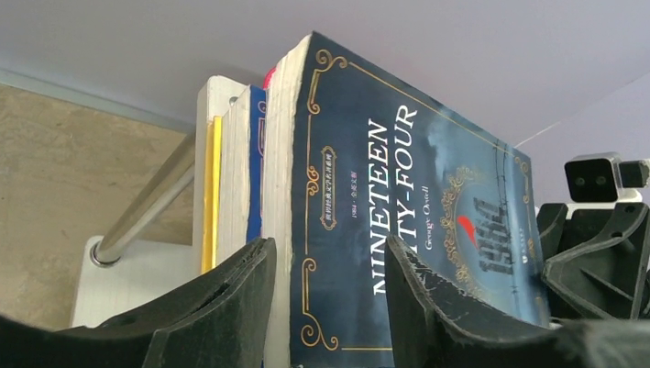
true distance the point at [262, 167] to the point at [379, 58] ... 488 mm
measured depth of the point at [247, 30] ... 527 mm
Euclidean the point at [251, 296]–the point at [520, 255] ... 204 mm
the point at [520, 255] depth value ... 249 mm
the point at [251, 296] camera range ... 109 mm
distance camera to the point at [123, 264] ... 435 mm
